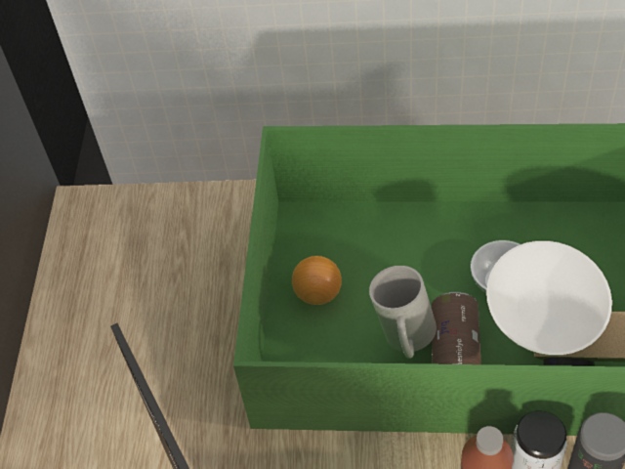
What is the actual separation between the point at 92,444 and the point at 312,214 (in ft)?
1.583

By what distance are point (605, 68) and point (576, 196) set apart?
365 millimetres

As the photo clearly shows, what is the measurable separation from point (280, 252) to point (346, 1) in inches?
17.92

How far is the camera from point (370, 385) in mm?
1254

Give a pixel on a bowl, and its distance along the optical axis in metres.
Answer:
(549, 298), 1.338 metres

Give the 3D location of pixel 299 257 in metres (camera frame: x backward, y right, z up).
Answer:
(-1.535, -0.020, -0.035)

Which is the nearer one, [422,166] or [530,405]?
[530,405]

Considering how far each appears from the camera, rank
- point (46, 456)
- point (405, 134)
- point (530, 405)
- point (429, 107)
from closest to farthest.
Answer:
point (530, 405) → point (46, 456) → point (405, 134) → point (429, 107)

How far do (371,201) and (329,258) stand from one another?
0.126m

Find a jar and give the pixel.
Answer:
[539, 442]

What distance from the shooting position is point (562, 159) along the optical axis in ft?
4.871

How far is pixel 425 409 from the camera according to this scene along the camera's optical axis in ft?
4.252

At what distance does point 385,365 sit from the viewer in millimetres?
1219

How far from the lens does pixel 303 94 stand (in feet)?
6.121

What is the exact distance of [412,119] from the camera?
6.277ft

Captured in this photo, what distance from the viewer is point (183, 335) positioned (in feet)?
4.819

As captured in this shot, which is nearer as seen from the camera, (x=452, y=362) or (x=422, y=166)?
(x=452, y=362)

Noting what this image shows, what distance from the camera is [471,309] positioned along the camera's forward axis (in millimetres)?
1386

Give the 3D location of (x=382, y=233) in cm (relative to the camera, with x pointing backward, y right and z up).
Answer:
(-155.1, 10.7, 0.2)
